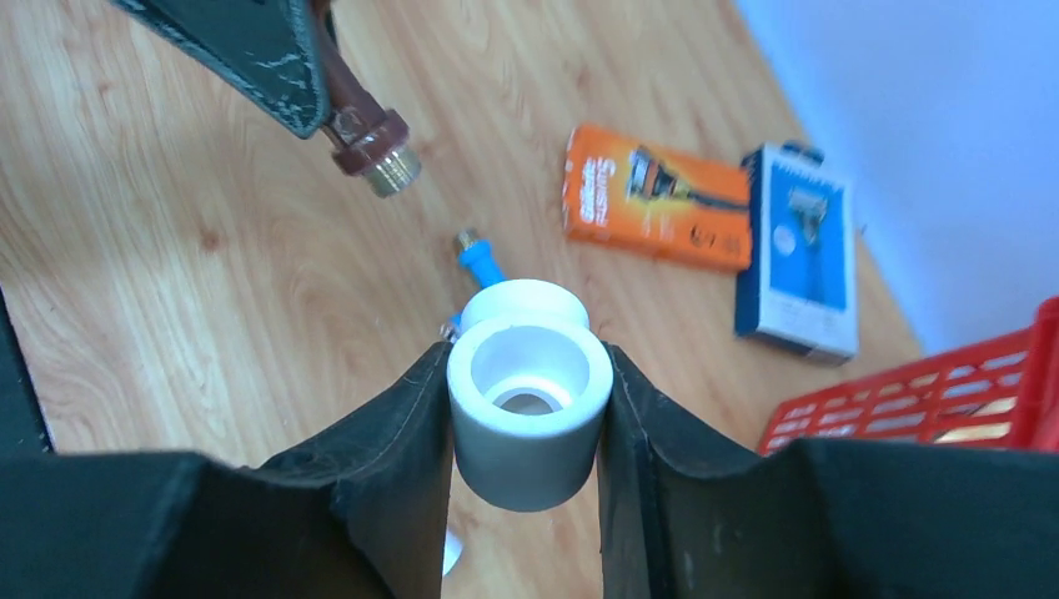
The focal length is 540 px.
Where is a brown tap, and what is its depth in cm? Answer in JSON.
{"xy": [365, 127], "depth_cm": 16.7}
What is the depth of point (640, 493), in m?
0.076
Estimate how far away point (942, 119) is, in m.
0.503
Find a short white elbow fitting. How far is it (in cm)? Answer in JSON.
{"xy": [531, 371], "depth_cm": 12.0}
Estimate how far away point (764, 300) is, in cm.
46.9
